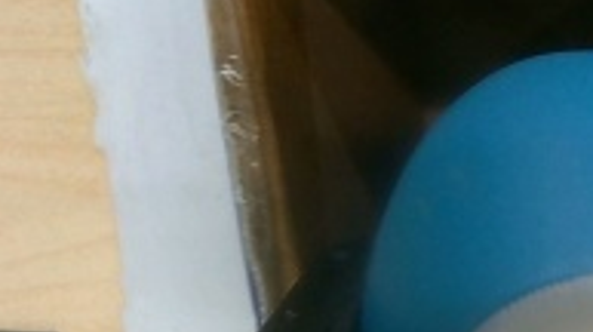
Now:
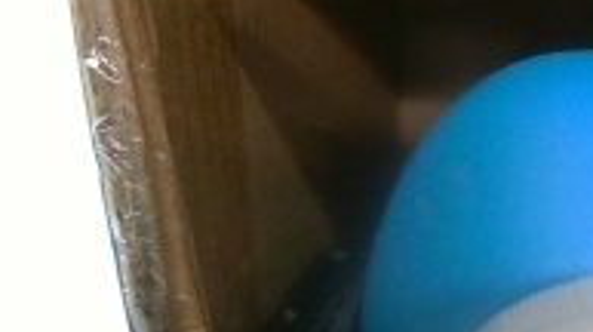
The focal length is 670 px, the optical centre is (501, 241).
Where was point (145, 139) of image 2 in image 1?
[260, 129]
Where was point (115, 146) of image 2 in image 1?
[240, 134]
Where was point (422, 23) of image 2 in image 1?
[444, 39]
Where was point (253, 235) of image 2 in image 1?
[322, 208]
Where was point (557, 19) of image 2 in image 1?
[565, 31]
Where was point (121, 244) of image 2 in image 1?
[235, 207]
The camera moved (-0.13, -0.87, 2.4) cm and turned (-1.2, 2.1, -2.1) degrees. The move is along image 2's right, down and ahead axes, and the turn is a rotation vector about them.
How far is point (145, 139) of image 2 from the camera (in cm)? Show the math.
Match in image 1: (260, 129)
Lens distortion: small
With the camera's turn undone = (260, 129) rotated by (1.2, -2.1, 2.1) degrees = (236, 103)
Parallax in x = 236 − 145 = 91 px
Pixels from centre = 236 − 501 = -265 px
Depth = (focal length × move right − pixels from centre × move ahead) / parallax = (670 × (-0.13) − (-265) × 2.4) / 91 = (-87.1 − (-636)) / 91 = 548.9 / 91 = 6.0 cm
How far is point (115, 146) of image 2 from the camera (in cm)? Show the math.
Match in image 1: (240, 134)
Lens distortion: small
With the camera's turn undone = (240, 134) rotated by (1.2, -2.1, 2.1) degrees = (215, 108)
Parallax in x = 215 − 115 = 100 px
Pixels from centre = 215 − 501 = -286 px
Depth = (focal length × move right − pixels from centre × move ahead) / parallax = (670 × (-0.13) − (-286) × 2.4) / 100 = (-87.1 − (-686.4)) / 100 = 599.3 / 100 = 6.0 cm
